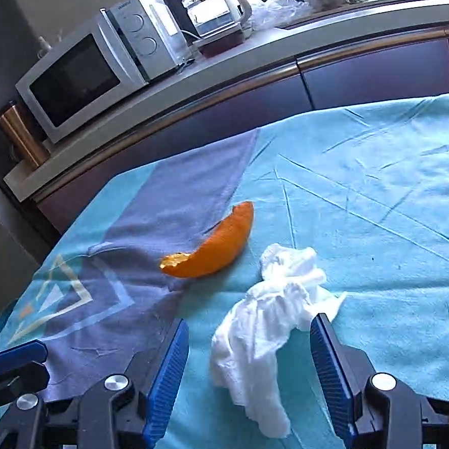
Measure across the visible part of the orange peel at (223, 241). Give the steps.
True size ≈ 6.8 cm
Edge pixels: (174, 277), (253, 220)
Size in pixels = √((253 − 174)² + (277 − 220)²) = 97 px
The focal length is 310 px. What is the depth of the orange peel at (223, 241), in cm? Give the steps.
Depth = focal length × true size / size in pixels = 310 × 6.8 / 97 = 21.7 cm
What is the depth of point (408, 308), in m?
0.141
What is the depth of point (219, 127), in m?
0.571
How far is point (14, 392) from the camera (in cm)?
12.5
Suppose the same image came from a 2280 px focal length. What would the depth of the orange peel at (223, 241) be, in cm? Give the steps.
Depth = focal length × true size / size in pixels = 2280 × 6.8 / 97 = 159.8 cm
